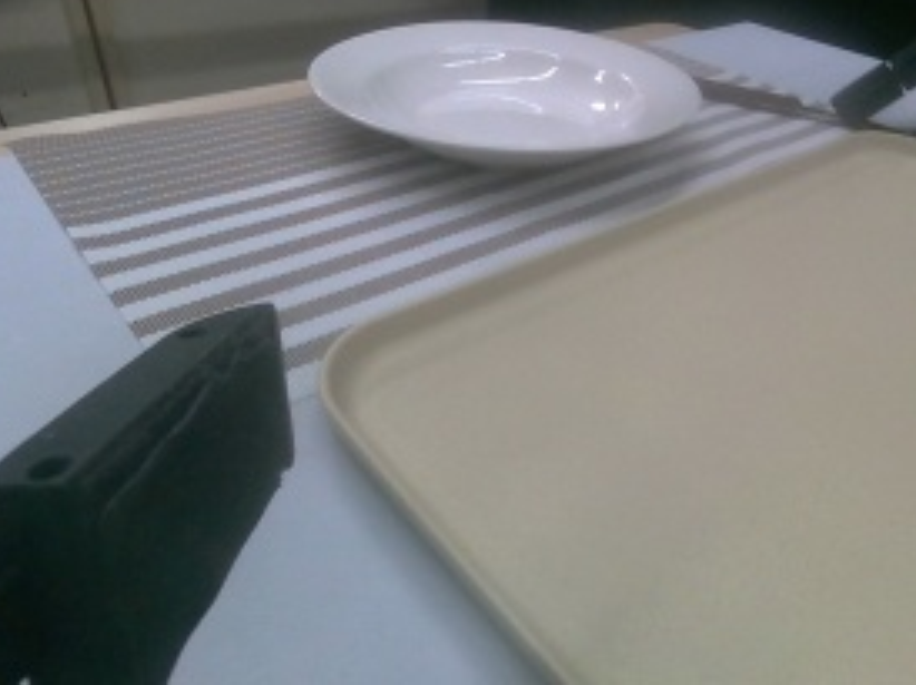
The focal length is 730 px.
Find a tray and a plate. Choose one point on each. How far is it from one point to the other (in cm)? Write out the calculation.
Tray: at (780, 319), depth: about 28.0 cm
Plate: at (503, 85), depth: about 46.0 cm
Gap in the image plane: about 18.4 cm
Depth gap = 46.0 - 28.0 = 18.0 cm
Total distance = sqrt(gap in the image plane^2 + depth gap^2) = sqrt(18.4^2 + 18.0^2) = 25.7 cm
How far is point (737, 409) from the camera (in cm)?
23.6
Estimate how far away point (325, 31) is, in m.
1.596
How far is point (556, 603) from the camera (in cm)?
17.3
